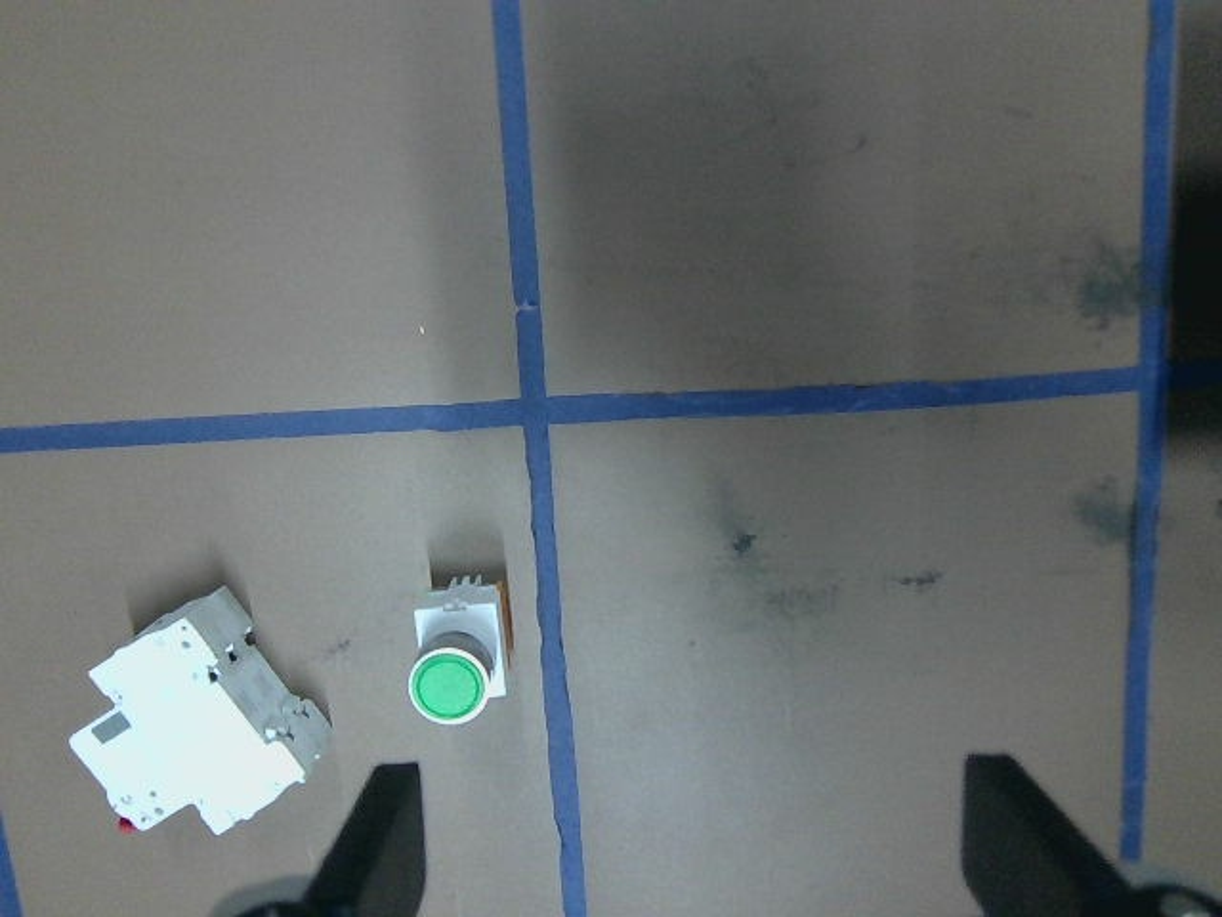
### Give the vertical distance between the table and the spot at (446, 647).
around 5.8 centimetres

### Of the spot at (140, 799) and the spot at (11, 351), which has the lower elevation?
the spot at (11, 351)

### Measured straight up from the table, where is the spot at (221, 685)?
around 3.5 centimetres

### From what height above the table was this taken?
around 34.0 centimetres

